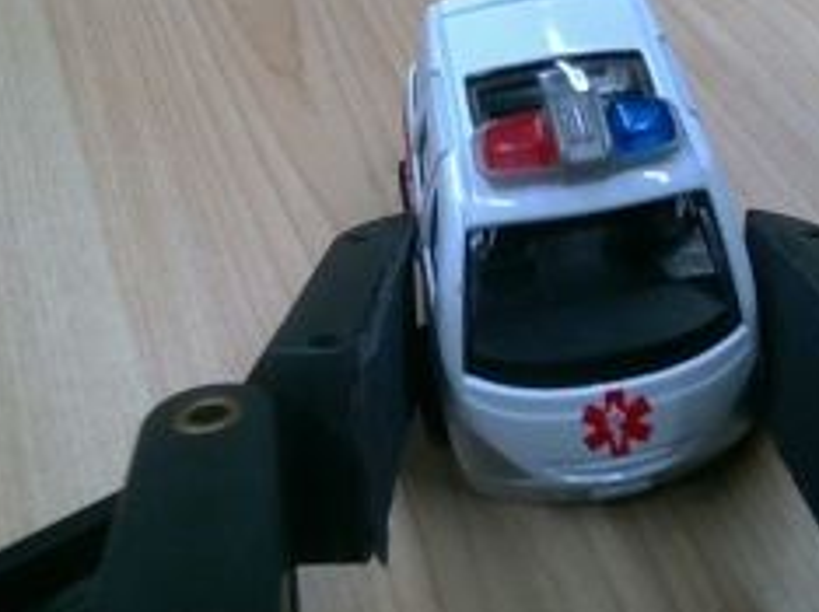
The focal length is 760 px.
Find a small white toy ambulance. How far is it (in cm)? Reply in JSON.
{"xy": [586, 281], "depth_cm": 8.1}
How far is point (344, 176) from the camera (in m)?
0.130
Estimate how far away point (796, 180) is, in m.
0.126
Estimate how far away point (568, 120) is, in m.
0.081
